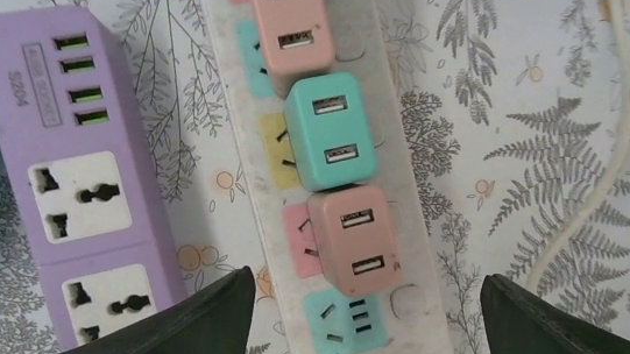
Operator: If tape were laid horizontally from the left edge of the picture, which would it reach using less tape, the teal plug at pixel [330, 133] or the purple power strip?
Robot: the purple power strip
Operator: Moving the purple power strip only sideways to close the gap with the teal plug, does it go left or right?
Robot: right
